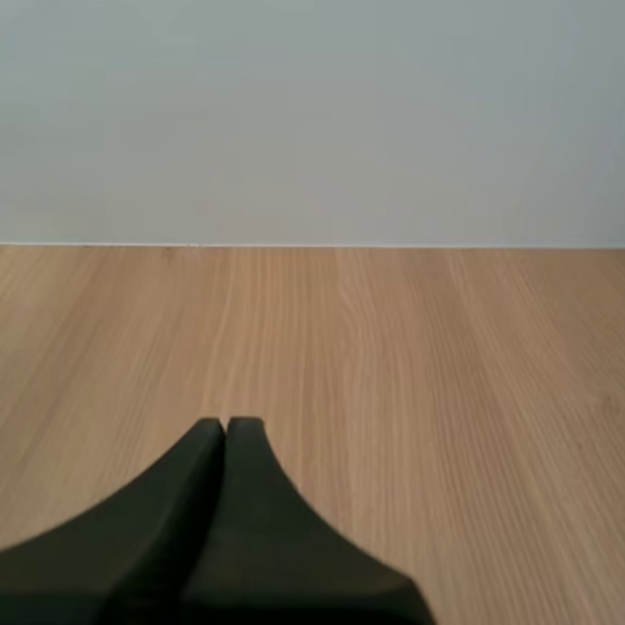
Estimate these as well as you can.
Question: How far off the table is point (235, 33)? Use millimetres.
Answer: 157

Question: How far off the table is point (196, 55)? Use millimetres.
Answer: 144

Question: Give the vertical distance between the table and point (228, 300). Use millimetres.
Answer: 0

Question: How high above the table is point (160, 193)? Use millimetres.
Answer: 45

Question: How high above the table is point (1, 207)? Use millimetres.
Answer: 33

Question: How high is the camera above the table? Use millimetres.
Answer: 223

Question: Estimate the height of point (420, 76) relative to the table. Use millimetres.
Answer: 130

